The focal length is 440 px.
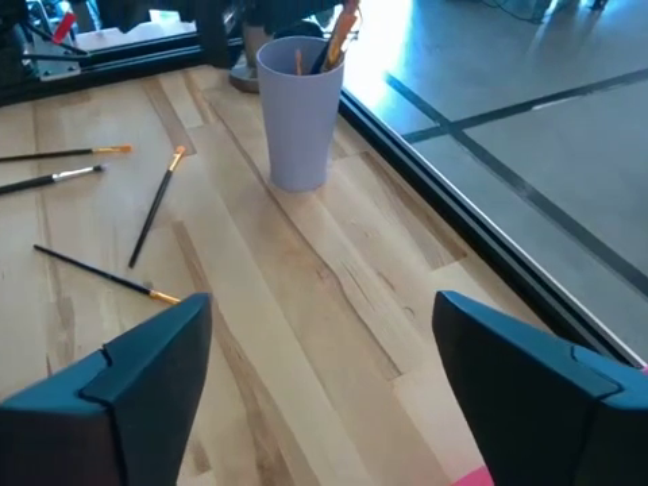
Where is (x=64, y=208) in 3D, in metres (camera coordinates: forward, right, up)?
(0.415, -0.258, 0.034)

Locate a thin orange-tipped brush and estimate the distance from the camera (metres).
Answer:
(334, 33), 0.344 metres

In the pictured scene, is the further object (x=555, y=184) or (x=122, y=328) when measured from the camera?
(x=555, y=184)

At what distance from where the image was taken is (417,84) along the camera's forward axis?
2347mm

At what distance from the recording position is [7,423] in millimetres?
38

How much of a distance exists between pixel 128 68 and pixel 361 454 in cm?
56.0

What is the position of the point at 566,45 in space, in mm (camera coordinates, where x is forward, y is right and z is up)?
(2717, 1455, 1192)

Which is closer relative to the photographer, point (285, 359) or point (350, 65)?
point (285, 359)

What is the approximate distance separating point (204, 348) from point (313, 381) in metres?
0.230

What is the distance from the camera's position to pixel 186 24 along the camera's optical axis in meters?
0.677

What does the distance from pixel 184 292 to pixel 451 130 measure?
1935mm

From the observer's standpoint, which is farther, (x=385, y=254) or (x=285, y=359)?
(x=385, y=254)

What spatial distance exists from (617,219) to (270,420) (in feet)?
6.013

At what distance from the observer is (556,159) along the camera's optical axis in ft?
6.400

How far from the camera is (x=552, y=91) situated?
7.721ft

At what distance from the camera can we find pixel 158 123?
52.0 cm

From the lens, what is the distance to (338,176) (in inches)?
18.45

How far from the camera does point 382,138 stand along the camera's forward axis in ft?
1.614

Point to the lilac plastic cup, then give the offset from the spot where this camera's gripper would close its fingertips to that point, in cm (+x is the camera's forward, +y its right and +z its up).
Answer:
[300,114], offset (26.6, -2.3, 12.8)
